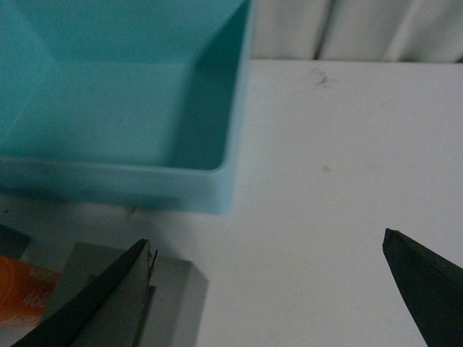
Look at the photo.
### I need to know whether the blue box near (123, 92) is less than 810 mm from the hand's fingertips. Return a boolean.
true

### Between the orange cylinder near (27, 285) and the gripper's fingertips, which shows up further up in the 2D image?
the gripper's fingertips

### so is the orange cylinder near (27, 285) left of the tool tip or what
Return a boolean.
true

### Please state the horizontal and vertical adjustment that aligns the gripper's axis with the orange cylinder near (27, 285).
156 mm to the left and 102 mm down

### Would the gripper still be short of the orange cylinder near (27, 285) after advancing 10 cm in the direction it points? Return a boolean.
false

